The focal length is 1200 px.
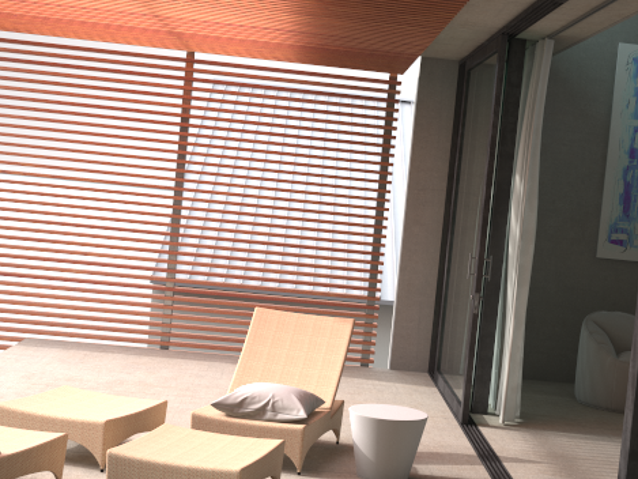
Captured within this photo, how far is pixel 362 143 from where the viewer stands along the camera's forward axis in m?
11.3

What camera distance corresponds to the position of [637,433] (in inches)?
195

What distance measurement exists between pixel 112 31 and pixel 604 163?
4.68m

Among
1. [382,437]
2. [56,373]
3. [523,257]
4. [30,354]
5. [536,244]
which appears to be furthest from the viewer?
[536,244]

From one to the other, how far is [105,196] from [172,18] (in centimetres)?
1100

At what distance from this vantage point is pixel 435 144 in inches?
444

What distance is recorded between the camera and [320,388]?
305 inches

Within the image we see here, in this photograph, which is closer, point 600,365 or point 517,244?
point 517,244

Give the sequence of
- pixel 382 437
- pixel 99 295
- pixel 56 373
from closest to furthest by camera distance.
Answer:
pixel 382 437, pixel 56 373, pixel 99 295

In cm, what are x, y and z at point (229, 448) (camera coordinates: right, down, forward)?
(-47, 110, 640)

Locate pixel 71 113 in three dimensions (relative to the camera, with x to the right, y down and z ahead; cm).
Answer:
(-227, -116, 1131)

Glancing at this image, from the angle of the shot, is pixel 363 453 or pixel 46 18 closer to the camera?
pixel 363 453

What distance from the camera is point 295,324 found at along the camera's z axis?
8.10 m

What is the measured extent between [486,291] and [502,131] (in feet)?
4.12

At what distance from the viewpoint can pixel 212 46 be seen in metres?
10.6

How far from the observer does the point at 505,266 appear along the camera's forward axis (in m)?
9.41

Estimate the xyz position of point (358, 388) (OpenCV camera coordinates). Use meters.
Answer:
(0.34, 1.26, 10.20)

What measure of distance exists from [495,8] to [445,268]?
3.40 m

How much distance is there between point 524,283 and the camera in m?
9.02

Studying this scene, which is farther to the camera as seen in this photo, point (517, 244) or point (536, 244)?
point (536, 244)

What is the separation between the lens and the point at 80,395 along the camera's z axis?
294 inches

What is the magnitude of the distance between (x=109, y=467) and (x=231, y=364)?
4866 millimetres

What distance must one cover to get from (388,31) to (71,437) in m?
3.42
